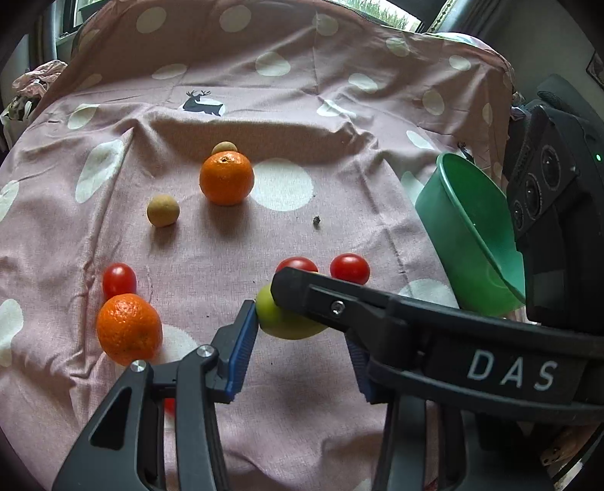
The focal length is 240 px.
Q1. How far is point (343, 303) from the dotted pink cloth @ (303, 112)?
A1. 30.9 centimeters

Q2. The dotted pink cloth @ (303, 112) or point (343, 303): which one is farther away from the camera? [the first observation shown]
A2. The dotted pink cloth @ (303, 112)

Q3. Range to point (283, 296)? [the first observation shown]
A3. 9.7 centimeters

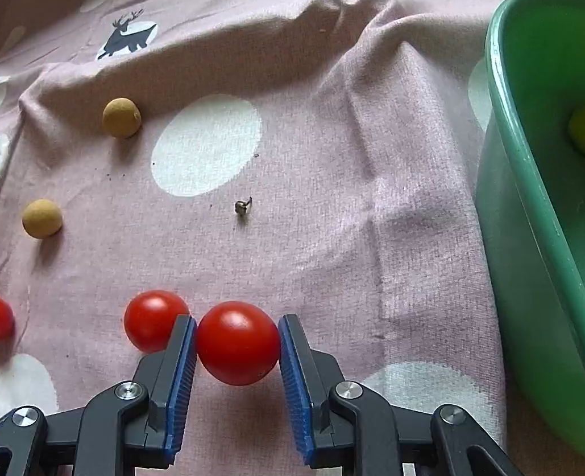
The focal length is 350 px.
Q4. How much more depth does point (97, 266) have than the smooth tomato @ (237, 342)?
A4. 6.0 centimeters

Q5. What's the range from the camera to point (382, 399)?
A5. 7.9 centimeters

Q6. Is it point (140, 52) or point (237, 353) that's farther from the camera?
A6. Point (140, 52)

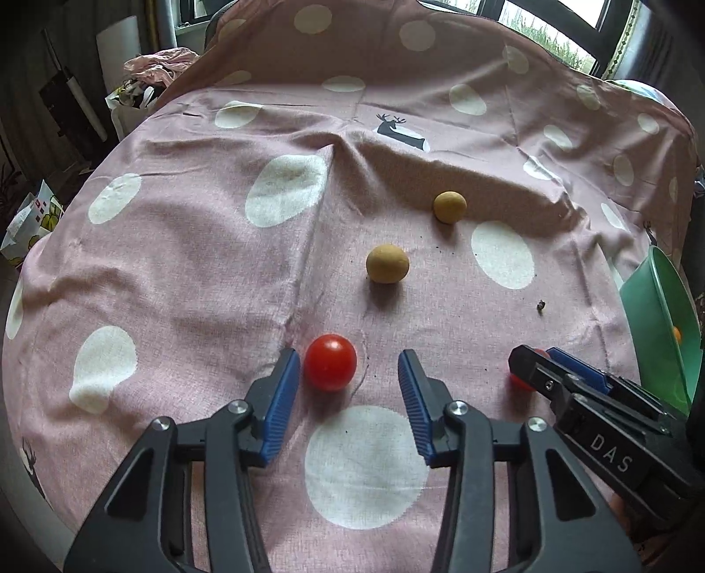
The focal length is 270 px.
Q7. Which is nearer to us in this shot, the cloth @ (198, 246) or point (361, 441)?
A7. Point (361, 441)

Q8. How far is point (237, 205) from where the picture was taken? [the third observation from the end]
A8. 19.6 centimeters

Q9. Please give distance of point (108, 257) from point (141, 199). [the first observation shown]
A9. 6.4 centimeters

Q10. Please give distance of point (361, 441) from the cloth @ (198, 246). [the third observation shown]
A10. 16.0 centimeters

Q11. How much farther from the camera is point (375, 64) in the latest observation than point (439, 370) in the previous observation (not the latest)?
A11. 24.1 centimeters

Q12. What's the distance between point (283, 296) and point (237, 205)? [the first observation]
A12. 12.3 centimeters

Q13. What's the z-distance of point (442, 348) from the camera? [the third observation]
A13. 15.5 centimeters

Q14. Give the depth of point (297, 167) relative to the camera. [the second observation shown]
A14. 16.8 centimeters

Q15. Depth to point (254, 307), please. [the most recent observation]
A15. 12.7 centimeters

